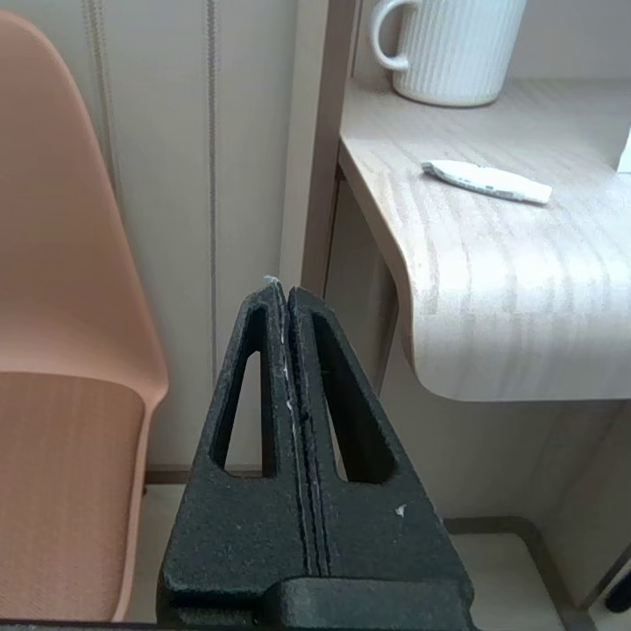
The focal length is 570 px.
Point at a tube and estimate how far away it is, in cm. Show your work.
Pixel: (486, 181)
Opposite edges: (421, 164), (550, 196)
Span in the image = √((550 − 421)² + (196 − 164)²) = 133 px
True span ≈ 7.4 cm
Distance = focal length × true span ÷ span in the image = 570 × 7.4 ÷ 133 = 31.7 cm
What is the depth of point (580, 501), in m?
0.761
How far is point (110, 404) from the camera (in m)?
0.599
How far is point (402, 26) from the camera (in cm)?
43.9
